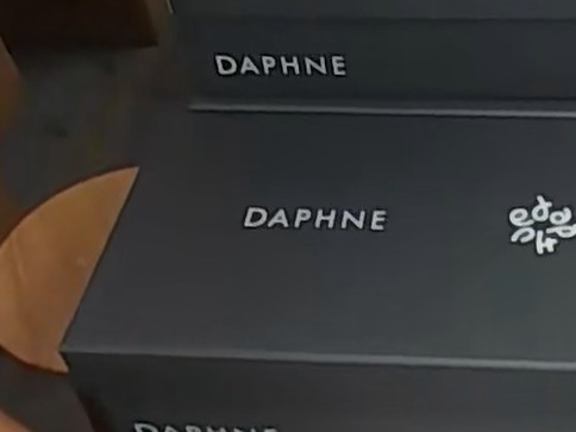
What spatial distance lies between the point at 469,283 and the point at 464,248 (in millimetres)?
23

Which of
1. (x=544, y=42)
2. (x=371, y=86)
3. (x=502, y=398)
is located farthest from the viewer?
(x=371, y=86)

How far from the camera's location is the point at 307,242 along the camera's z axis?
450 millimetres

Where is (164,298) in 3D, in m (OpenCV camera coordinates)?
(-0.054, 0.037, 0.433)

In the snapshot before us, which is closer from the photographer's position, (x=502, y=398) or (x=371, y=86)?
(x=502, y=398)

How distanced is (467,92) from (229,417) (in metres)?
0.21

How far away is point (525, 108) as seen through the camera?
48.6 cm

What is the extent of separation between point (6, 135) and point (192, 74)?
116.0cm

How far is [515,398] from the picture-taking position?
0.39 meters

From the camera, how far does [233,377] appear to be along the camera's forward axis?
1.379 feet

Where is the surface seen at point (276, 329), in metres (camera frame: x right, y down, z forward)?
(-0.003, 0.050, 0.410)

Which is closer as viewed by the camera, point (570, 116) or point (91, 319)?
point (91, 319)

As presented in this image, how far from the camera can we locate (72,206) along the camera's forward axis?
102.9 centimetres

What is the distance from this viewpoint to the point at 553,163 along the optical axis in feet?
1.48

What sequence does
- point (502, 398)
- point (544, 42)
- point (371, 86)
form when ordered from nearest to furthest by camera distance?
point (502, 398), point (544, 42), point (371, 86)

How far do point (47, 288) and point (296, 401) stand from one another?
0.68 metres

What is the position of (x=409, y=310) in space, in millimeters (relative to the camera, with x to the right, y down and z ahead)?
(56, 42, 405)

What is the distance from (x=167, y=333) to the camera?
1.363ft

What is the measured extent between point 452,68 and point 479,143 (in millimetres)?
46

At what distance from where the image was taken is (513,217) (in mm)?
425

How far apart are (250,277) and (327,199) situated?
0.05 metres

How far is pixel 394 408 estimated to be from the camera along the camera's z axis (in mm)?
417
